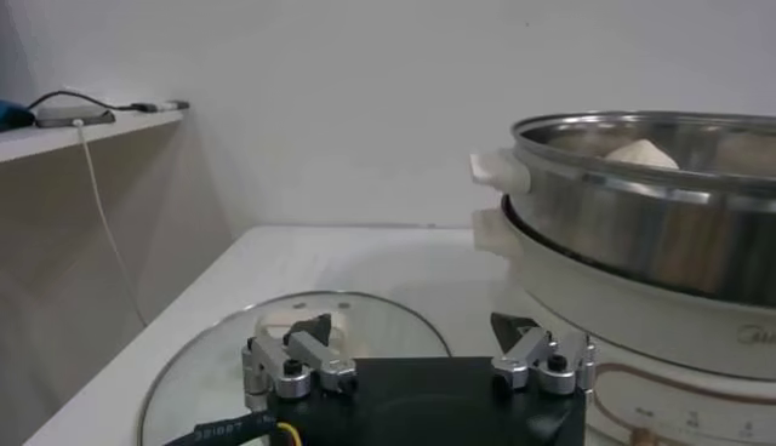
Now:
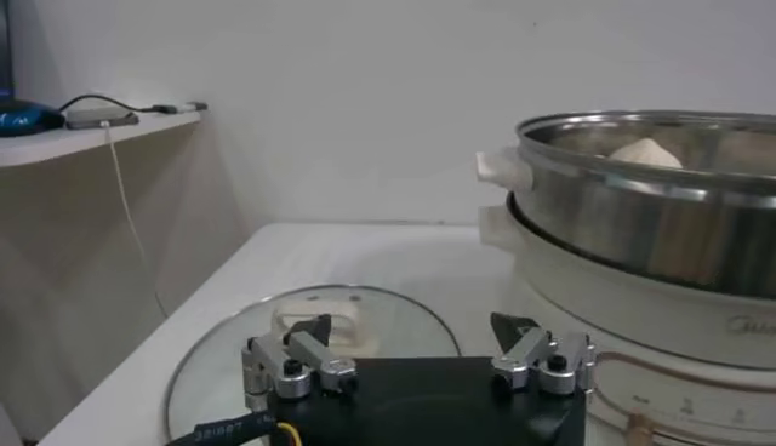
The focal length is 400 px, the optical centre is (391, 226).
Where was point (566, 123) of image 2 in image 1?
[563, 123]
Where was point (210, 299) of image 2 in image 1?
[191, 307]
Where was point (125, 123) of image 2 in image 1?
[100, 121]
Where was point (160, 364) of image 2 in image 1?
[136, 377]
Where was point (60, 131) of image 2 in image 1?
[28, 129]
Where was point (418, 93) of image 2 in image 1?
[409, 93]
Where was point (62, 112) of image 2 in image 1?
[31, 109]
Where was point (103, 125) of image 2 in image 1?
[76, 124]
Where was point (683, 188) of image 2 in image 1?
[685, 190]
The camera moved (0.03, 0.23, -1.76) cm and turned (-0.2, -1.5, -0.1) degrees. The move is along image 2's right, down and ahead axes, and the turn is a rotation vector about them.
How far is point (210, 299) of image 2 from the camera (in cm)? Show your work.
Match in image 1: (191, 307)
Lens distortion: small
With the camera's turn undone = (191, 307) rotated by (0.2, 1.5, 0.1) degrees = (204, 304)
Disparity in x = 204 − 210 = -6 px, too small to triangulate
Estimated depth ≈ 51.5 cm
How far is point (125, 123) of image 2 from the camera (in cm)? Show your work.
Match in image 1: (100, 121)
Lens distortion: small
With the camera's turn undone = (100, 121) rotated by (0.2, 1.5, 0.1) degrees = (116, 121)
Disparity in x = 116 − 125 = -9 px, too small to triangulate
Estimated depth ≈ 52.7 cm
